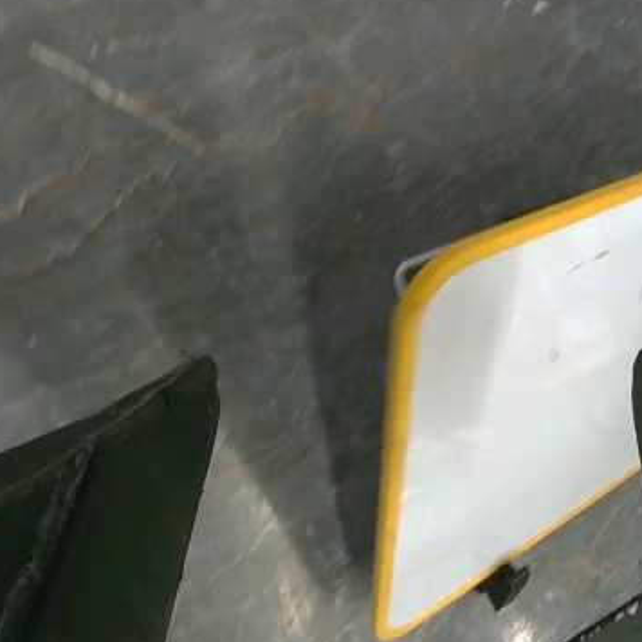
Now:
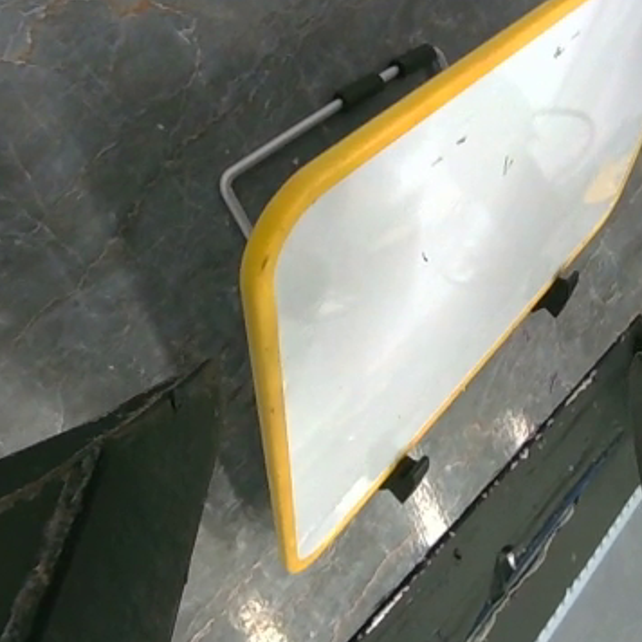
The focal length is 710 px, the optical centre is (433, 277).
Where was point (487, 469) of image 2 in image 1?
[590, 611]
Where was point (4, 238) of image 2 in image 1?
[222, 278]
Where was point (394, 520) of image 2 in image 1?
[485, 629]
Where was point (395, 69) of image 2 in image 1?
hidden
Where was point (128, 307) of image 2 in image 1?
[299, 357]
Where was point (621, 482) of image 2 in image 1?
out of view
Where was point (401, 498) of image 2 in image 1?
[495, 605]
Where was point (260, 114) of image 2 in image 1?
[441, 222]
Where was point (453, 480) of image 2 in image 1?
[552, 610]
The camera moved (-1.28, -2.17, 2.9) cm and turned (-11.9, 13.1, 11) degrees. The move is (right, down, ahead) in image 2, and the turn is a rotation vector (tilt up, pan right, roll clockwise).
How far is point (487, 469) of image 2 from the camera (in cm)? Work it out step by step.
Match in image 1: (590, 611)
Lens distortion: small
With the camera's turn undone = (590, 611) rotated by (11.9, -13.1, -11) degrees = (462, 421)
Shift in y = 421 − 469 = -48 px
Pixels from centre = 421 − 277 = 144 px
Depth = (focal length × move down − pixels from centre × move ahead) / shift = (710 × (-2.17) − 144 × 2.9) / (-48) = (-1540.7 − 417.6) / (-48) = -1958.3 / (-48) = 40.8 cm
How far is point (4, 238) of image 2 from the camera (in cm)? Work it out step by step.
Match in image 1: (222, 278)
Lens distortion: small
With the camera's turn undone = (222, 278) rotated by (11.9, -13.1, -11) degrees = (14, 184)
Shift in y = 184 − 238 = -54 px
Pixels from centre = 184 − 277 = -93 px
Depth = (focal length × move down − pixels from centre × move ahead) / shift = (710 × (-2.17) − (-93) × 2.9) / (-54) = (-1540.7 − (-269.7)) / (-54) = -1271 / (-54) = 23.5 cm
